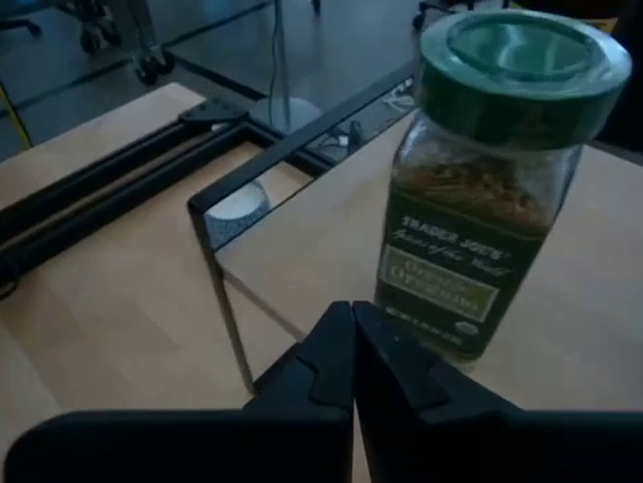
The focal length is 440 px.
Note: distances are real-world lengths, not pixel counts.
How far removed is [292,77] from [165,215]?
1.84m

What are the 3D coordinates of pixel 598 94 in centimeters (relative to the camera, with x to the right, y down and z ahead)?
(5.4, -2.9, 8.6)

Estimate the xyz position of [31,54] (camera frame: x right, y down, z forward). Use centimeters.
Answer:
(-163.0, -105.0, 238.5)

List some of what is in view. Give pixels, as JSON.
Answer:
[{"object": "green-lidded glass spice jar", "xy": [488, 188]}]

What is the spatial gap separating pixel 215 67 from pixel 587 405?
2333 mm

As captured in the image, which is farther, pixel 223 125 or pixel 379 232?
pixel 223 125

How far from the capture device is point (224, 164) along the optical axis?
476mm

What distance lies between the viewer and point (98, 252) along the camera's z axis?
0.40 metres

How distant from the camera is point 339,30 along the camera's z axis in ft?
8.10

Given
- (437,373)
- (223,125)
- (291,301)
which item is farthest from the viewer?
(223,125)

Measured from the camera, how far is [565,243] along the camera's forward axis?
202 mm

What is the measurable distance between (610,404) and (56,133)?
2.17m

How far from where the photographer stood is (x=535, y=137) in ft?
0.30

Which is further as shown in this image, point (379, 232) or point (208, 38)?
point (208, 38)

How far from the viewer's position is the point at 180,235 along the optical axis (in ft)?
1.34

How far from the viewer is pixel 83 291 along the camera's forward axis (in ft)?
1.20

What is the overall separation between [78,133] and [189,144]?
152mm

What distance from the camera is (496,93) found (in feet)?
0.29
